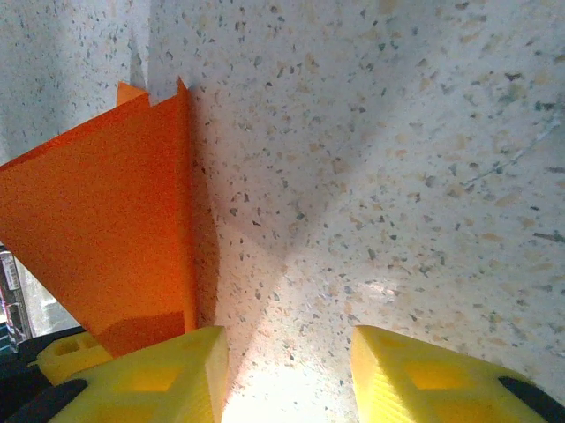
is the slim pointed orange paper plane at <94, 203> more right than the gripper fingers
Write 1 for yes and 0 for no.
0
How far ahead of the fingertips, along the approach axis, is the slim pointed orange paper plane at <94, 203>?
Approx. 0.06m
